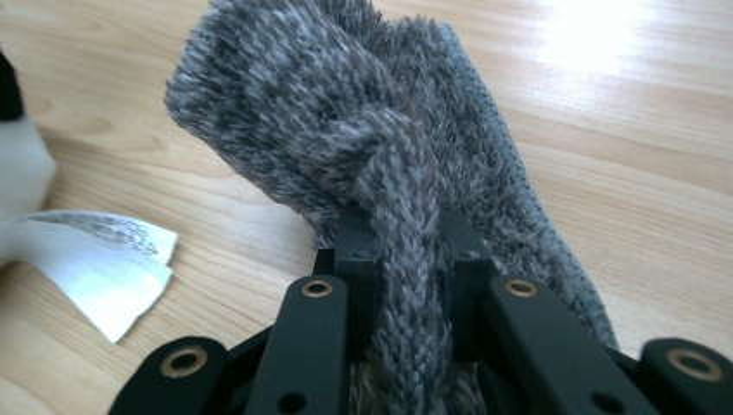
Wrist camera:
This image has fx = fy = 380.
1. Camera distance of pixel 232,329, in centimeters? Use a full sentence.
In camera coordinates, pixel 232,329 has a depth of 14.1 centimeters.
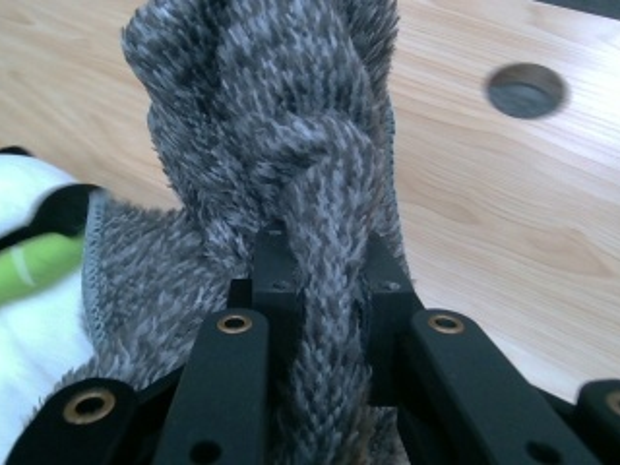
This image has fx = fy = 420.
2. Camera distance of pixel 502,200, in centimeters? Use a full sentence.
In camera coordinates, pixel 502,200 has a depth of 25.3 centimeters.
